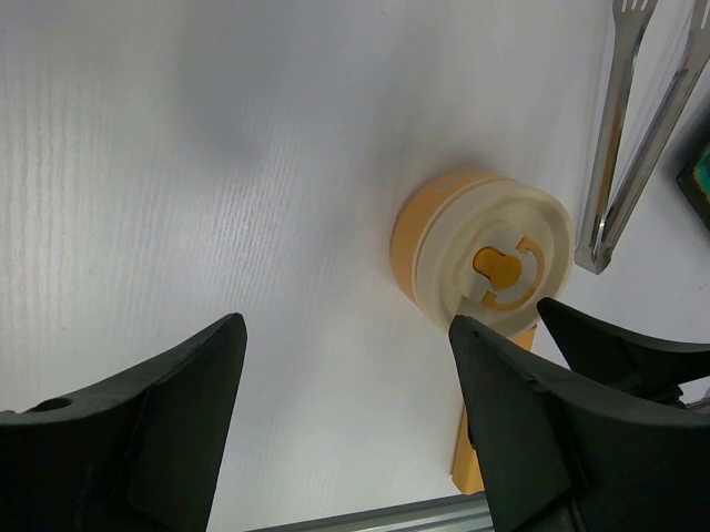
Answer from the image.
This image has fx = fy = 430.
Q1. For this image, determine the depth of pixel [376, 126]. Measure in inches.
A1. 11.4 inches

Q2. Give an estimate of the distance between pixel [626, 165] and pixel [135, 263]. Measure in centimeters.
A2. 42.0 centimeters

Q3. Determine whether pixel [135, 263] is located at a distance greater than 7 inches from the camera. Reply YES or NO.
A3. YES

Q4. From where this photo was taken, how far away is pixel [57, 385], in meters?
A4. 0.268 meters

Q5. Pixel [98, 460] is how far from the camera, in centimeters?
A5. 6.3 centimeters

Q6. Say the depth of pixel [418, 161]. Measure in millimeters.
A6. 312 millimeters

